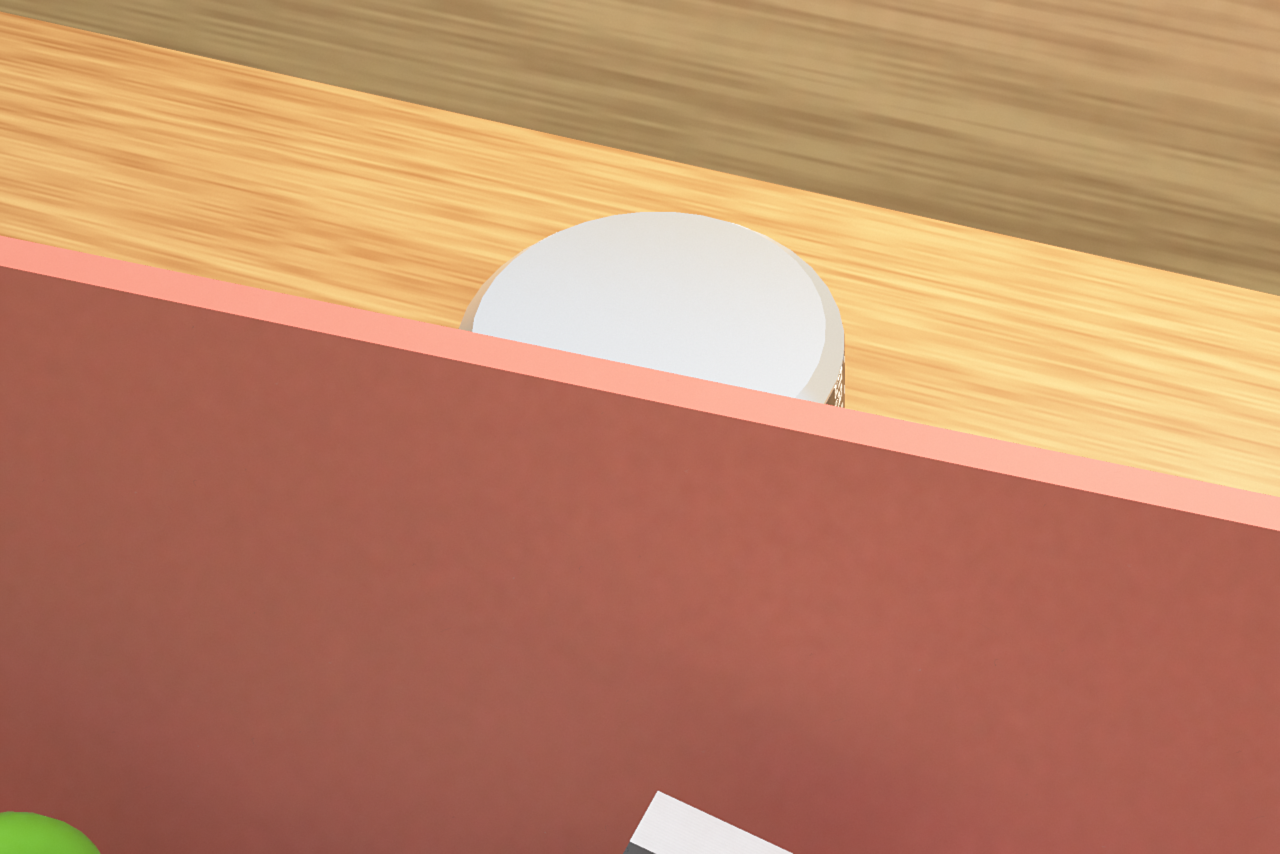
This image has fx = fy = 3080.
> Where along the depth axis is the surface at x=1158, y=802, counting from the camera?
About 41.4 cm.
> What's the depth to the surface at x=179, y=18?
Maybe 93.2 cm.
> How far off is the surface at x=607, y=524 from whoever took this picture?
Maybe 41.2 cm.
